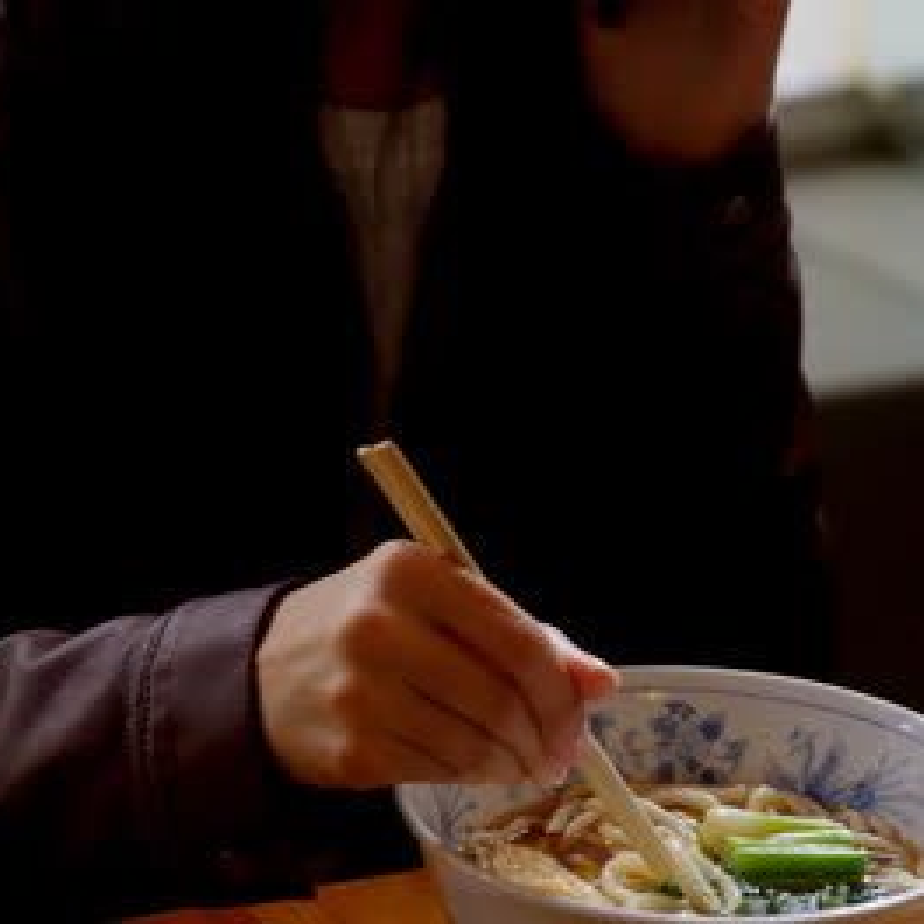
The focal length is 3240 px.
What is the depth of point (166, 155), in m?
1.439
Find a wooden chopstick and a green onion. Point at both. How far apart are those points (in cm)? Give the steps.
Wooden chopstick: pixel (596, 757), depth: about 117.7 cm
Green onion: pixel (796, 862), depth: about 116.0 cm
Gap across the image: about 7.9 cm
Depth gap = 117.7 - 116.0 = 1.7 cm
Distance = sqrt(gap across the image^2 + depth gap^2) = sqrt(7.9^2 + 1.7^2) = 8.1 cm
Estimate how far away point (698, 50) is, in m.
1.492
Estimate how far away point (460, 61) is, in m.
1.508
